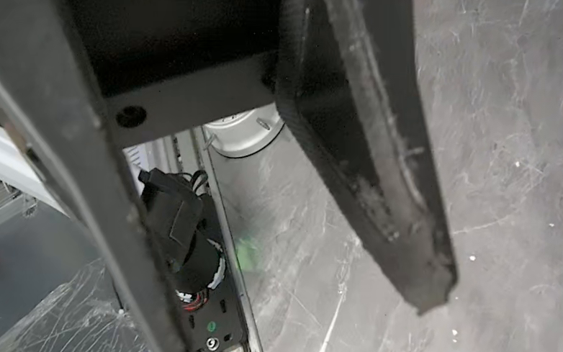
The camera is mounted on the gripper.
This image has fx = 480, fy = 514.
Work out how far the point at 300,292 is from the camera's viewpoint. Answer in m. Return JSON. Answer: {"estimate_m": 0.499}
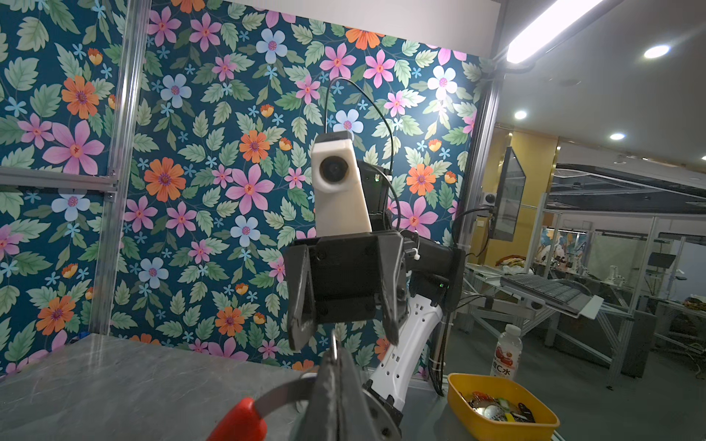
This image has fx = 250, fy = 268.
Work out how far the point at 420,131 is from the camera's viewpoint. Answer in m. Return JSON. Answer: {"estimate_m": 0.735}
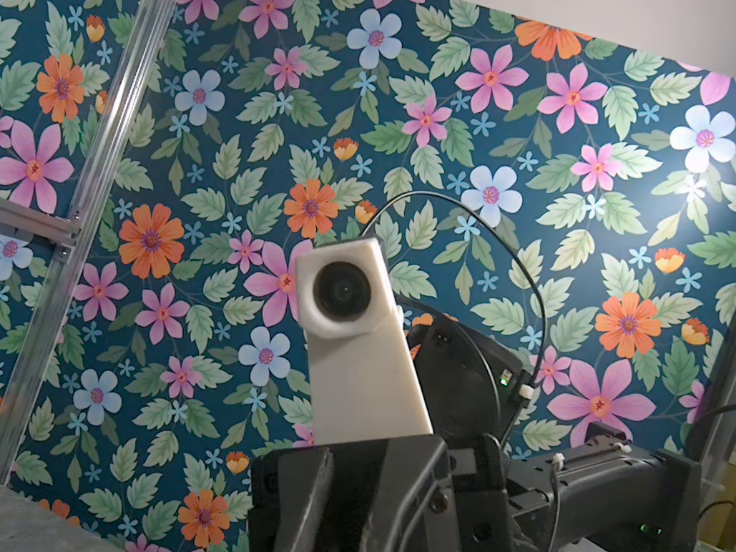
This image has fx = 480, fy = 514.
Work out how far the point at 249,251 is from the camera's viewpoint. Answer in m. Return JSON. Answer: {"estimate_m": 0.792}
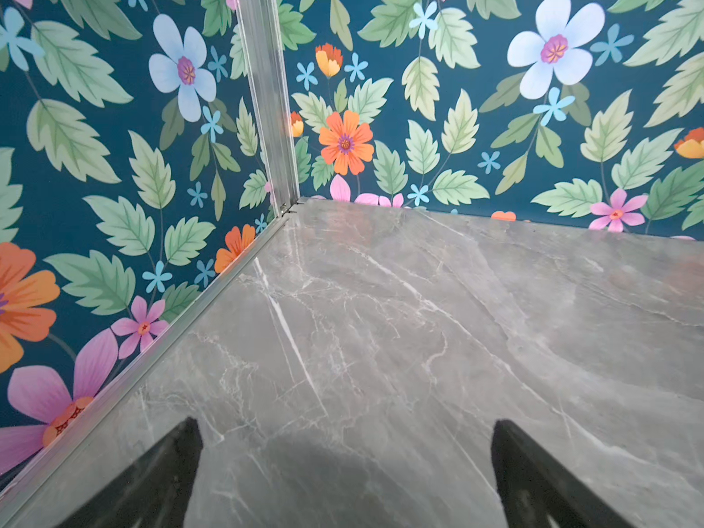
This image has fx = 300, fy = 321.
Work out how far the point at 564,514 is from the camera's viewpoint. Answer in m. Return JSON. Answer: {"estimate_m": 0.065}
